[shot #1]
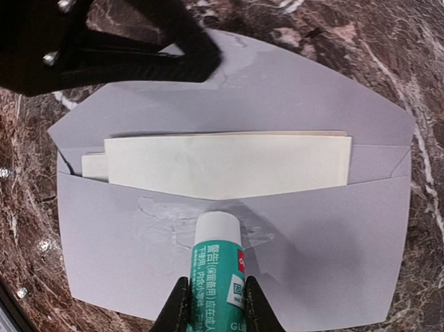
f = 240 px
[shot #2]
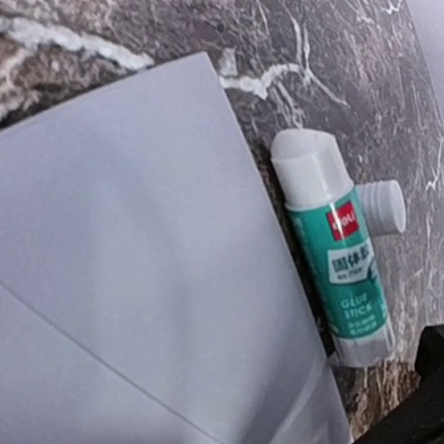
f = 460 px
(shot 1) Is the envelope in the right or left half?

Right.

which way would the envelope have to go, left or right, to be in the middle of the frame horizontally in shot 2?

Right.

